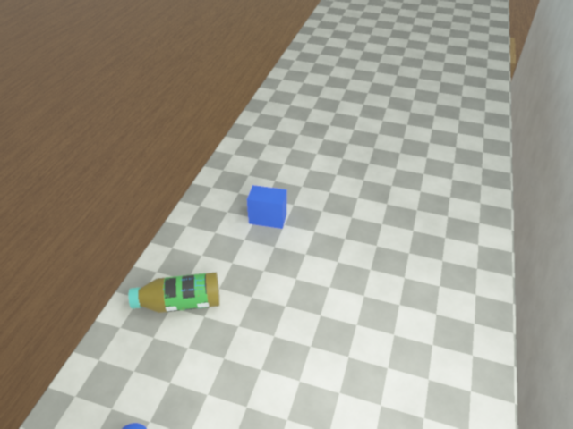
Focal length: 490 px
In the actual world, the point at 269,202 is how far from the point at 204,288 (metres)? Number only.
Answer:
0.190
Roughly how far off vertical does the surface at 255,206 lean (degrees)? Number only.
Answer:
1
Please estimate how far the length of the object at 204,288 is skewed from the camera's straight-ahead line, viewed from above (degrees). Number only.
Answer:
82
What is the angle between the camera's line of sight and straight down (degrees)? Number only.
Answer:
46
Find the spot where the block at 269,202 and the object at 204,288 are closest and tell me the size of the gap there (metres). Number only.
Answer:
0.141
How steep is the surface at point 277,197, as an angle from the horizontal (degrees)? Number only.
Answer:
0
